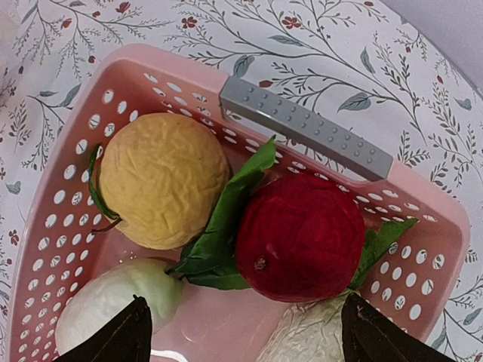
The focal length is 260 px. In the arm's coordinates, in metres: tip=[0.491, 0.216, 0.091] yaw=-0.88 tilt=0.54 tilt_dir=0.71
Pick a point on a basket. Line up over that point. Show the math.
Basket: at (220, 326)
Going straight down, the gripper lands at: (246, 289)
Gap right in the picture ≈ -0.020 m
Gap up in the picture ≈ -0.048 m
Picture right, in the arm's axes = (cos(yaw), sin(yaw)) = (cos(-0.88), sin(-0.88)) = (0.637, -0.771)
Picture up, in the arm's axes = (-sin(yaw), cos(yaw)) = (0.771, 0.637)
Move = gap right × picture right + gap up × picture up = -0.020 × (0.637, -0.771) + (-0.048) × (0.771, 0.637) = (-0.050, -0.015) m
Goal = tip + move = (0.491, 0.216) + (-0.050, -0.015) = (0.441, 0.201) m
Distance to move = √((-0.050)² + (-0.015)²) = 0.052 m
Already lined up (within 0.02 m)? 0.052 ≥ 0.02, so no
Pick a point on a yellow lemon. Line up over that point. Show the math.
Yellow lemon: at (164, 167)
Going straight down, the gripper lands at: (246, 289)
Gap right in the picture ≈ -0.034 m
Gap up in the picture ≈ 0.059 m
Picture right, in the arm's axes = (cos(yaw), sin(yaw)) = (cos(-0.88), sin(-0.88)) = (0.637, -0.771)
Picture up, in the arm's axes = (-sin(yaw), cos(yaw)) = (0.771, 0.637)
Move = gap right × picture right + gap up × picture up = -0.034 × (0.637, -0.771) + 0.059 × (0.771, 0.637) = (0.024, 0.064) m
Goal = tip + move = (0.491, 0.216) + (0.024, 0.064) = (0.515, 0.280) m
Distance to move = √(0.024² + 0.064²) = 0.068 m
Already lined up (within 0.02 m)? 0.068 ≥ 0.02, so no
